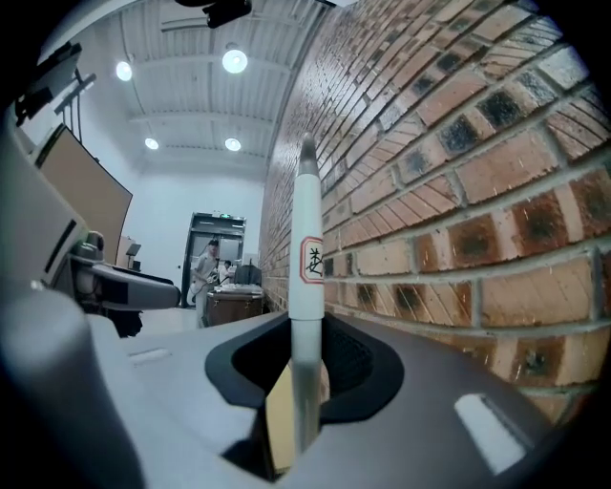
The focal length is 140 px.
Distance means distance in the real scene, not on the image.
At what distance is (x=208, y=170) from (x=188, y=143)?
1463 millimetres

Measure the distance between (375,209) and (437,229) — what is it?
0.11 m

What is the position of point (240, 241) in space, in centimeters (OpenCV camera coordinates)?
(-236.5, -3.8, 470.7)

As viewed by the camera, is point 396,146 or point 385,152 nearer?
point 396,146

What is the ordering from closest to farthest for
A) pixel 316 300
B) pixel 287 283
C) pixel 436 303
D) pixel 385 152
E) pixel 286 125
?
pixel 316 300 < pixel 436 303 < pixel 385 152 < pixel 287 283 < pixel 286 125

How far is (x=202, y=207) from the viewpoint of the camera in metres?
4.26

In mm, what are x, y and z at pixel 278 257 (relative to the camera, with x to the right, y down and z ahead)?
(-220, 110, 1030)

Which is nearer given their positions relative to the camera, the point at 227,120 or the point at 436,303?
the point at 436,303

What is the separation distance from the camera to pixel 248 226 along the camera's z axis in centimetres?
477.3

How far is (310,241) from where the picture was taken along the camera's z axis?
3.92 inches

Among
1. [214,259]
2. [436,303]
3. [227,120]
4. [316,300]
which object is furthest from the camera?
[227,120]

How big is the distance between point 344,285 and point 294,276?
0.22 metres

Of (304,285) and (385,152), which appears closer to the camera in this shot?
(304,285)

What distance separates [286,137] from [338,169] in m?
1.39

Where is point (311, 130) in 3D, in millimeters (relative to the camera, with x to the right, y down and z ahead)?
(15, -535, 589)

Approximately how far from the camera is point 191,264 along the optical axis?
3957 mm

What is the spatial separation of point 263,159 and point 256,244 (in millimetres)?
3472

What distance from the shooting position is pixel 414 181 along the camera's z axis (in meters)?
0.16

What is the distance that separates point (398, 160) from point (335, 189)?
18.9 cm

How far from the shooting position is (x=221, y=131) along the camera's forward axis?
375.1 cm

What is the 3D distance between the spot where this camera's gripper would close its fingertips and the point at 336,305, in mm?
233

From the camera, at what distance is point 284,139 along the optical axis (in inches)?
60.06

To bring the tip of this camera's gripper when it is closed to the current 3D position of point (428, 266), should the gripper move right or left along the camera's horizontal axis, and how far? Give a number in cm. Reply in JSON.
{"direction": "right", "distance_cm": 14.8}

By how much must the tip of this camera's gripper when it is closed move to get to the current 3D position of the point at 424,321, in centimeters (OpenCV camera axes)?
(14.5, 4.2, 2.6)

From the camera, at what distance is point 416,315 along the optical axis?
143 mm

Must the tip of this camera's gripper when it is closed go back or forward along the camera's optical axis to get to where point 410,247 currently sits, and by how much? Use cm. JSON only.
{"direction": "forward", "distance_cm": 5.9}

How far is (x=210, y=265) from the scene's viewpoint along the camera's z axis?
7.251 feet
